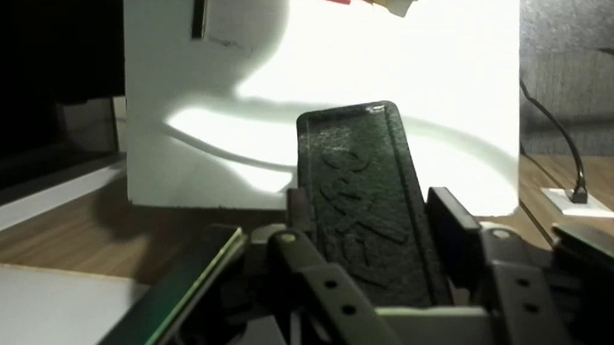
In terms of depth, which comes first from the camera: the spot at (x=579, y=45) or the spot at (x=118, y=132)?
The spot at (x=579, y=45).
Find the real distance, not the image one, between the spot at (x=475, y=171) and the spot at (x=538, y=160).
101.3 centimeters.
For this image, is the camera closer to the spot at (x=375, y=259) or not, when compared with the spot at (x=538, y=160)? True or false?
True.
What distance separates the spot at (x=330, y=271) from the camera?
10.0 centimeters.
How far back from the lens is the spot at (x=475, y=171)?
29.7 centimeters.
